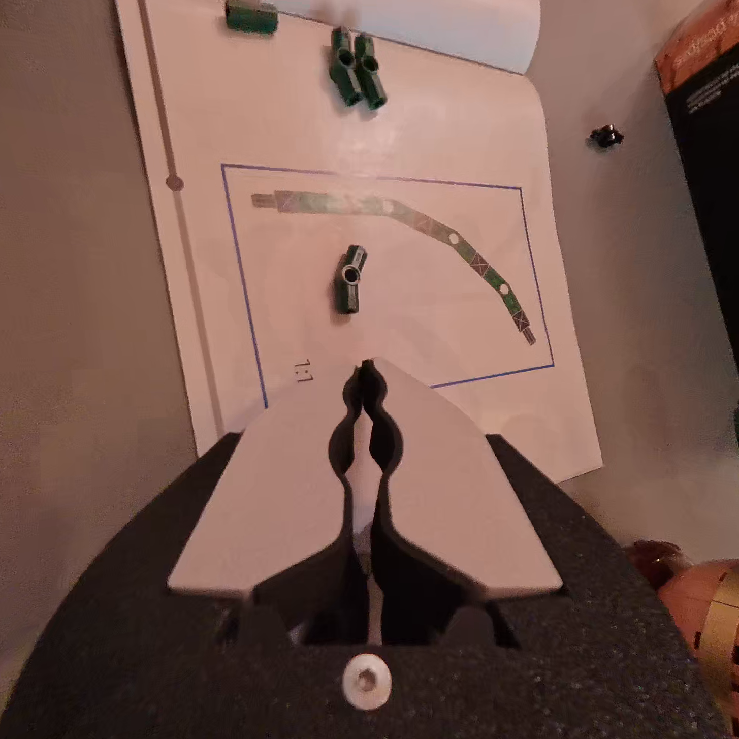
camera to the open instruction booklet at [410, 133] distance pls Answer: Close to 17.7 centimeters.
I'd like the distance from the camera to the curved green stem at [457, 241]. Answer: Somewhere near 17.9 centimeters.
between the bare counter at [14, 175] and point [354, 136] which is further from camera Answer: I'd go with point [354, 136].
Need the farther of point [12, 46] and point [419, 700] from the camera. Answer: Point [12, 46], by depth.
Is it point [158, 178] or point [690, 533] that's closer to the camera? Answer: Looks like point [158, 178].
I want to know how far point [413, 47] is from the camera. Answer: Point [413, 47] sits about 18.5 centimeters away.
